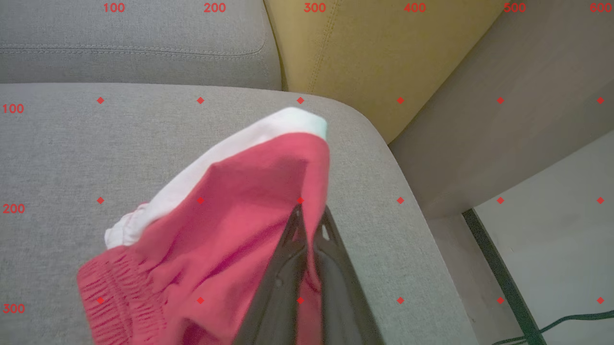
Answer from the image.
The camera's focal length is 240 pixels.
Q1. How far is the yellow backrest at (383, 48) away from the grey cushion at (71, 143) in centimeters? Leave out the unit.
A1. 40.5

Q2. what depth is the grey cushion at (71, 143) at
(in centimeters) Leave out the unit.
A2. 19.6

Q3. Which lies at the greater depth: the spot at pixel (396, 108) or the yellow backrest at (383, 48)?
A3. spot at pixel (396, 108)

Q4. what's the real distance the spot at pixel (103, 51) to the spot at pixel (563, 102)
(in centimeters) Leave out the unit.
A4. 66.3

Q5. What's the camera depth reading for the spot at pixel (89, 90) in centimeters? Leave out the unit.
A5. 24.0

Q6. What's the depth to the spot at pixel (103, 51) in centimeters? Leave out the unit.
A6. 31.4

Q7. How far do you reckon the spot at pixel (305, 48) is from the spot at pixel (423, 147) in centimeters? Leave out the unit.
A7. 36.1

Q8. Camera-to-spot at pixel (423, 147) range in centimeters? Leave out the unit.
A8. 57.3

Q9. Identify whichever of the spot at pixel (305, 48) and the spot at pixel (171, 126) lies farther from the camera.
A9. spot at pixel (305, 48)

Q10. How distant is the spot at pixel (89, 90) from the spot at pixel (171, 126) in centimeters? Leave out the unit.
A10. 10.2

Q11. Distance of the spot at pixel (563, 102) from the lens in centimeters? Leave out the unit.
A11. 32.6

